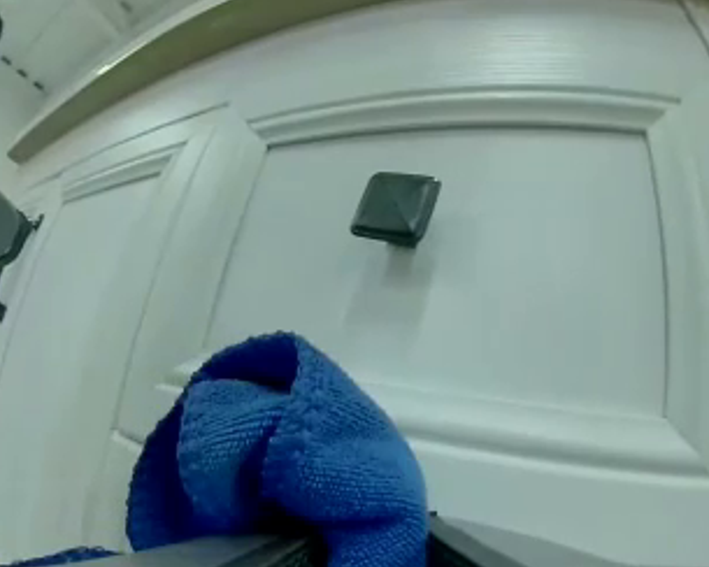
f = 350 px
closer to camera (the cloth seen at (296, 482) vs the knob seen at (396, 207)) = The cloth.
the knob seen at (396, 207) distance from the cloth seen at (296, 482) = 0.10 m.
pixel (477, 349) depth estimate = 0.12 m.
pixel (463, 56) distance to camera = 0.18 m.
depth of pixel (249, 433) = 0.08 m.
